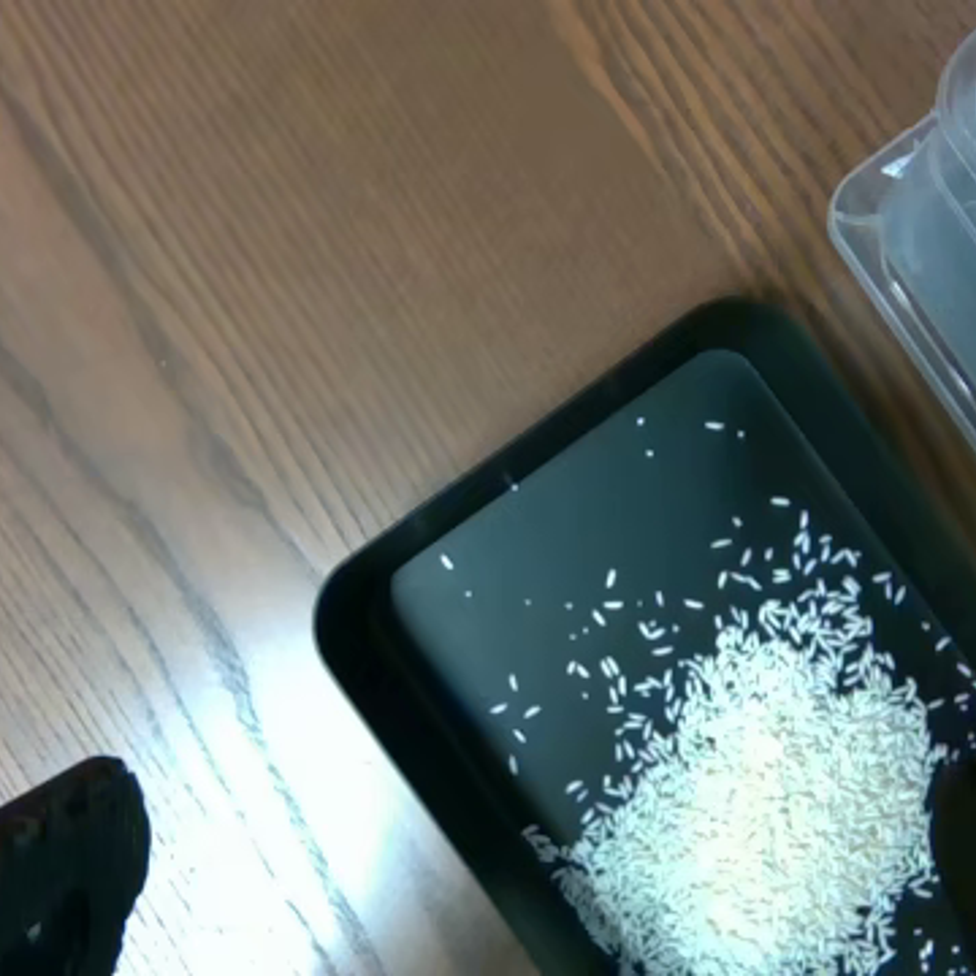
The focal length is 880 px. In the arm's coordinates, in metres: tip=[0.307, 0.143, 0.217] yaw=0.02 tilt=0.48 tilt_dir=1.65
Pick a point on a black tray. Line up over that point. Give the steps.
Black tray: at (459, 605)
Going straight down, the gripper lands at: (547, 599)
Offset right in the image ≈ -0.032 m
Offset up in the image ≈ -0.003 m
Image right, in the arm's axes = (cos(yaw), sin(yaw)) = (cos(0.02), sin(0.02)) = (1.000, 0.020)
Image up, in the arm's axes = (-sin(yaw), cos(yaw)) = (-0.020, 1.000)
Move = offset right * image right + offset up * image up = -0.032 * (1.000, 0.020) + (-0.003) * (-0.020, 1.000) = (-0.032, -0.004) m
Target = tip + move = (0.307, 0.143) + (-0.032, -0.004) = (0.275, 0.139) m
Length of the move = sqrt((-0.032)^2 + (-0.004)^2) = 0.032 m
Already lined up (within 0.02 m)? 0.032 >= 0.02, so no
